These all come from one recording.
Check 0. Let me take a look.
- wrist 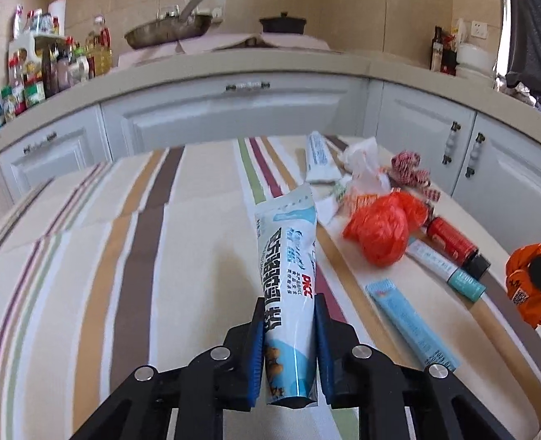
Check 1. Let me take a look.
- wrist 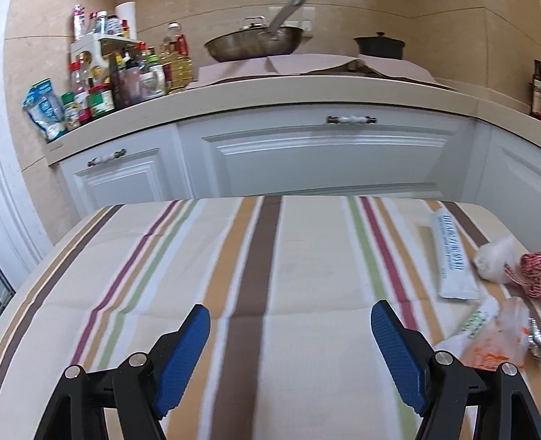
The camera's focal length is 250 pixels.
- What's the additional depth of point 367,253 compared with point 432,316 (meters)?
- 0.083 meters behind.
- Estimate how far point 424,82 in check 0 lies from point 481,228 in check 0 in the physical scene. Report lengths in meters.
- It's about 0.496 meters.
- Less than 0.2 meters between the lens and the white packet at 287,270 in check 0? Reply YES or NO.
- YES.
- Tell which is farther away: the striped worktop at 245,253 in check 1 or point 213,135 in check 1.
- That would be point 213,135 in check 1.
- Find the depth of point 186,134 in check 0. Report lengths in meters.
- Close to 0.637 meters.
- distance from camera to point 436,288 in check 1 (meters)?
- Maybe 0.203 meters.
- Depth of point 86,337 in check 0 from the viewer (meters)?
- Maybe 0.132 meters.
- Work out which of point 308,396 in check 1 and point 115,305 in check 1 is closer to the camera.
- Point 308,396 in check 1, it seems.
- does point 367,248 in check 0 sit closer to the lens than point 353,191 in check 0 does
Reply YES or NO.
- YES.
